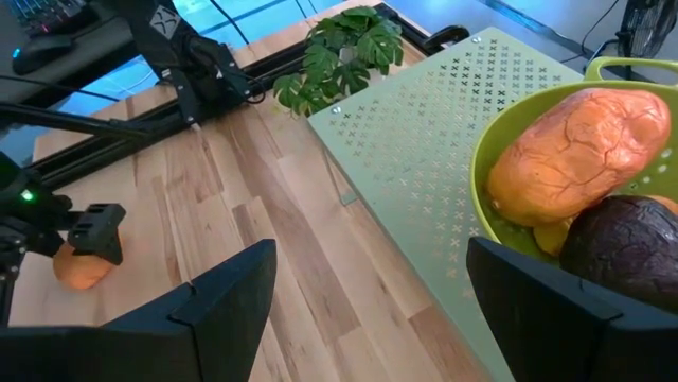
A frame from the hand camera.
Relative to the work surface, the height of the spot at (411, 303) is 0.0 centimetres.
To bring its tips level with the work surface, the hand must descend 27.7 centimetres.
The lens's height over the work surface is 37.7 centimetres.
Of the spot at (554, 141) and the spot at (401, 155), the spot at (554, 141) is higher.
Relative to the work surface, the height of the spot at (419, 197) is 15.3 centimetres.
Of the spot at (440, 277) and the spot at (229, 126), the spot at (229, 126) is lower.
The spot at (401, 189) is 15.3 centimetres above the work surface.
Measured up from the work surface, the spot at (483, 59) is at 15.2 centimetres.
